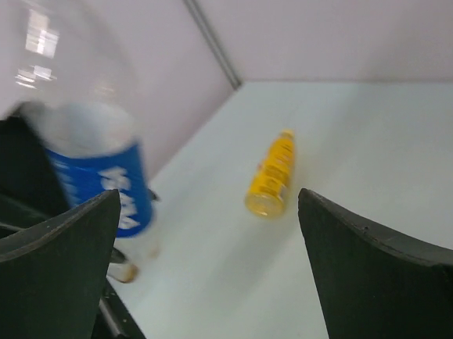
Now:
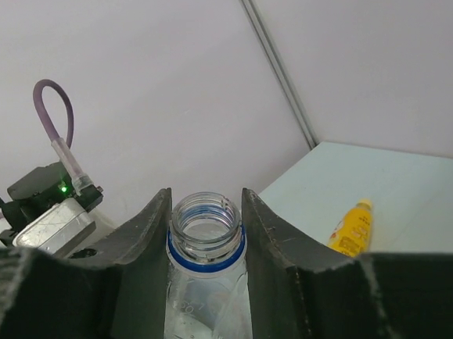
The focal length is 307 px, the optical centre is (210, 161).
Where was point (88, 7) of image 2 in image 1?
out of view
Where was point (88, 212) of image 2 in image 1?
moved
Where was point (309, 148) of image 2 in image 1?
[234, 90]
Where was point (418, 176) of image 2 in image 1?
[333, 101]
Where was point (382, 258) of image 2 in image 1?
on the gripper
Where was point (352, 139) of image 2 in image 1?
[273, 75]
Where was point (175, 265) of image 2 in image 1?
moved
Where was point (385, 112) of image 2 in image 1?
[300, 43]
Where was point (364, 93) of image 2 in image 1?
[279, 24]
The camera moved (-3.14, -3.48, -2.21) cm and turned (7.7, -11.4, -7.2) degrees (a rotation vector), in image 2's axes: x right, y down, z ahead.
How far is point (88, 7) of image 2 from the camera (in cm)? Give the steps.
Match in image 1: out of view, so can't triangulate
Depth ≈ 74.0 cm
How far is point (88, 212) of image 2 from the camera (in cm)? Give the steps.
Match in image 1: it moved, so can't triangulate
Depth ≈ 20.9 cm
